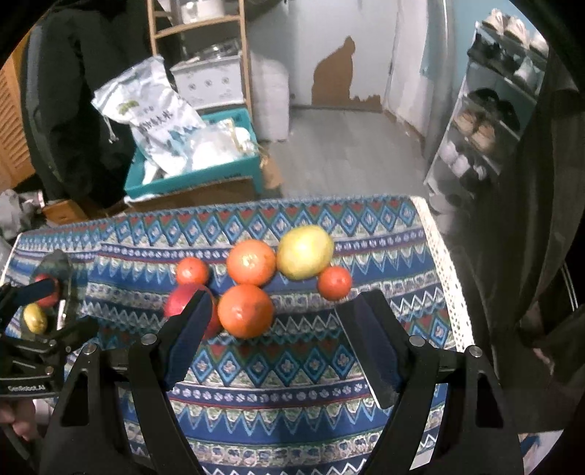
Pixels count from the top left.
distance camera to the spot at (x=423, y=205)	35.5 centimetres
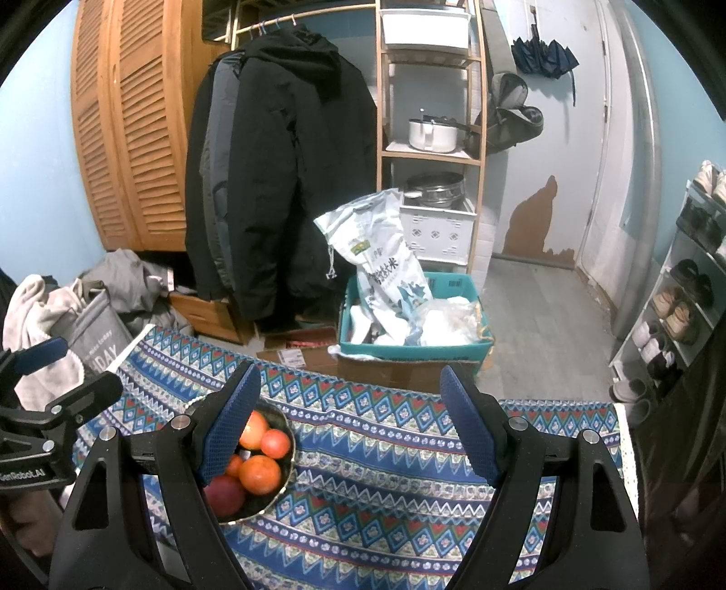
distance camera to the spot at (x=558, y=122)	100.0 centimetres
